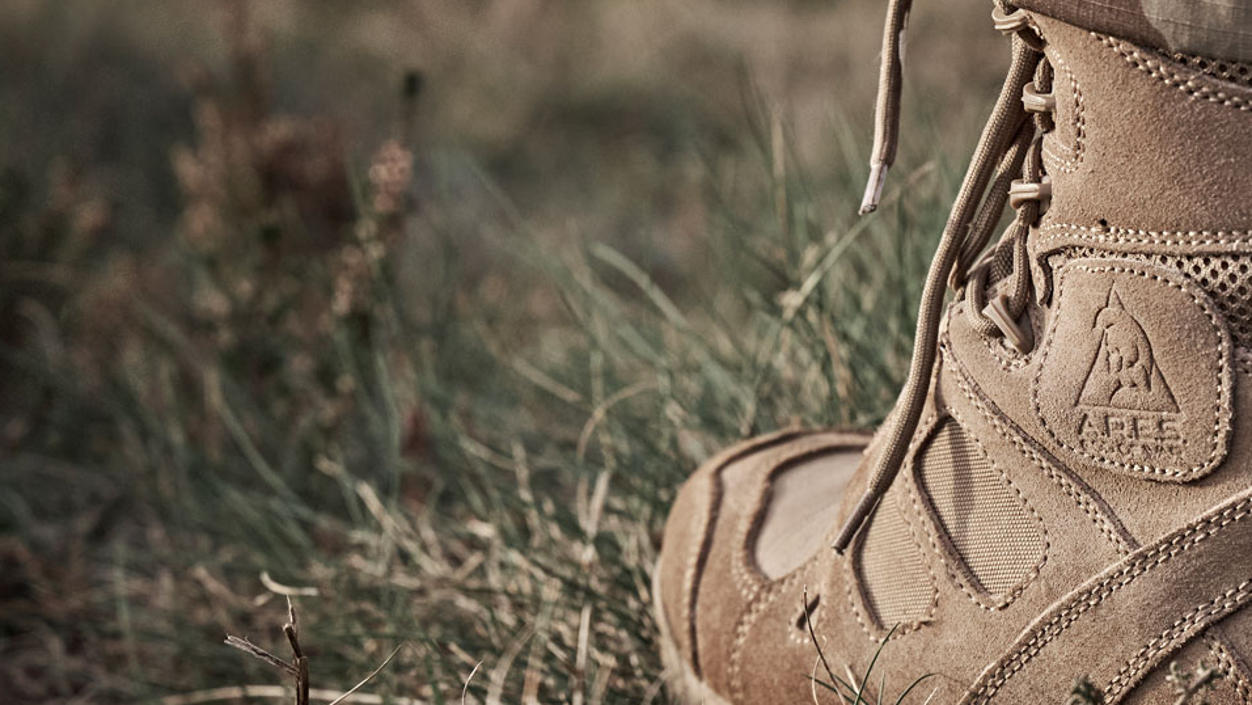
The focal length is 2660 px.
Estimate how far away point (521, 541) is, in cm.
89.8
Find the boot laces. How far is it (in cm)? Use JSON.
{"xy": [967, 223], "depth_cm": 70.3}
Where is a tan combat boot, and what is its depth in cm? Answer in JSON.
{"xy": [1206, 497], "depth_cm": 65.5}
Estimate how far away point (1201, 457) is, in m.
0.652
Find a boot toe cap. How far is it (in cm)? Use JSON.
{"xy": [747, 532], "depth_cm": 78.6}
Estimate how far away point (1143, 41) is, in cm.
63.8
